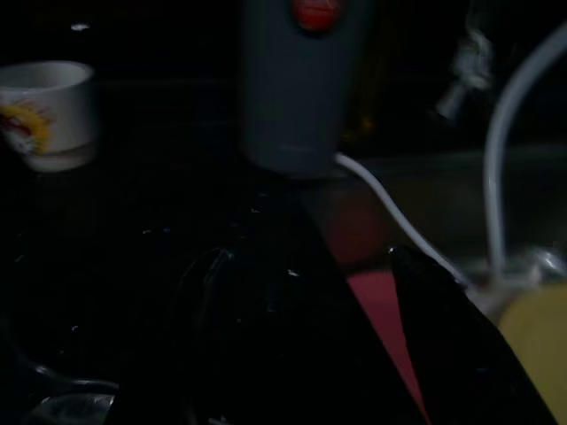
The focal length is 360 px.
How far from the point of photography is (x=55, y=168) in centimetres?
33.6

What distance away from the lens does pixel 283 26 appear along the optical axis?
295mm

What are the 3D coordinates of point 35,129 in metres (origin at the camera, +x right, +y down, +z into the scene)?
(-0.224, -0.073, 0.321)

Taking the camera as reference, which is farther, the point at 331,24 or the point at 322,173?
the point at 322,173

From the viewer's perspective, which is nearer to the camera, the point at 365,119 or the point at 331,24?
the point at 331,24

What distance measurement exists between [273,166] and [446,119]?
25.7 centimetres

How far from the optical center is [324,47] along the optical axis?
0.297m

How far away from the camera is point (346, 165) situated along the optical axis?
0.419 meters

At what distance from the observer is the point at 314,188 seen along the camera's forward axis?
407 mm

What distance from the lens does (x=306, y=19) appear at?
11.35 inches

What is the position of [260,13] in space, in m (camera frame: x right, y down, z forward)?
(-0.022, -0.166, 0.302)

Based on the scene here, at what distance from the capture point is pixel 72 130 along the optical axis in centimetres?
33.2

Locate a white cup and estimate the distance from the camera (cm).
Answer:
(46,111), 31.4 cm

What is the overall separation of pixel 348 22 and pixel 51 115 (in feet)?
0.878

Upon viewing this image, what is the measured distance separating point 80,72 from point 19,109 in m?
0.068

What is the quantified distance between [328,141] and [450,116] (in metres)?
0.193

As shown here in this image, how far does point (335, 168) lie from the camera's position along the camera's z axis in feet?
1.386

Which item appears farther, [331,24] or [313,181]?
[313,181]
